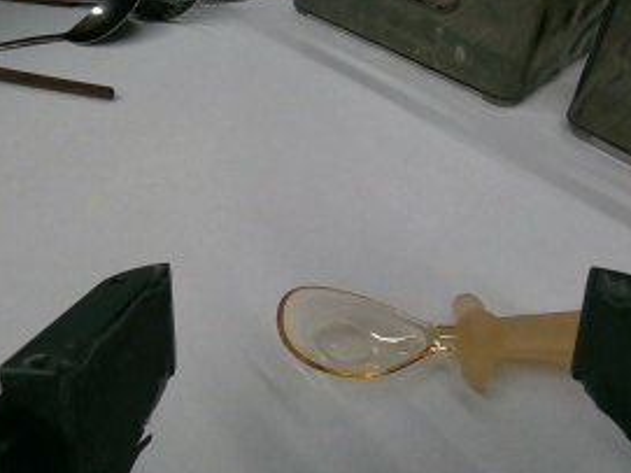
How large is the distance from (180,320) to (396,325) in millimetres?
66

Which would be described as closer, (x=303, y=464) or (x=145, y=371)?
(x=145, y=371)

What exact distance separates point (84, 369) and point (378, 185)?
14.4 centimetres

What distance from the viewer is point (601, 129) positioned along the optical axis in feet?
0.64

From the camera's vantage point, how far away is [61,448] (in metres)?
0.06

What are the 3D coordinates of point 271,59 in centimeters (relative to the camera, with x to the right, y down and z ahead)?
(-2.2, -8.9, 25.9)

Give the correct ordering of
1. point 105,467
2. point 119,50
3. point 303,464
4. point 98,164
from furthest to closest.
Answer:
point 119,50 > point 98,164 > point 303,464 > point 105,467

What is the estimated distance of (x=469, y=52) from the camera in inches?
8.60

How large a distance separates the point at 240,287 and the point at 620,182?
14.3cm

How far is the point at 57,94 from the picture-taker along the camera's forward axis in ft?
0.82

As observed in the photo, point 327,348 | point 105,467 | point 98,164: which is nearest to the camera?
point 105,467

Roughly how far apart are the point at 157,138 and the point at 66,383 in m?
0.18

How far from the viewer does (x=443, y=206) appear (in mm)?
182

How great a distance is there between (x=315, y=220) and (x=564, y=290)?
8.5cm

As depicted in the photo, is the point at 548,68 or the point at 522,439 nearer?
the point at 522,439

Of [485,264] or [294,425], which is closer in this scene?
[294,425]

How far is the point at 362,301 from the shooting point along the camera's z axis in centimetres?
15.6

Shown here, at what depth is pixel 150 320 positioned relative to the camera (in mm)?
81

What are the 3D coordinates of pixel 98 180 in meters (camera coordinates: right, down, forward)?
(-0.087, -0.022, 0.205)

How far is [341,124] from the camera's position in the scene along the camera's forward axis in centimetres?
21.8

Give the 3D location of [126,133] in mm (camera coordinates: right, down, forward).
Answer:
(-83, -45, 225)

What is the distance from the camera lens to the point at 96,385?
0.07 meters
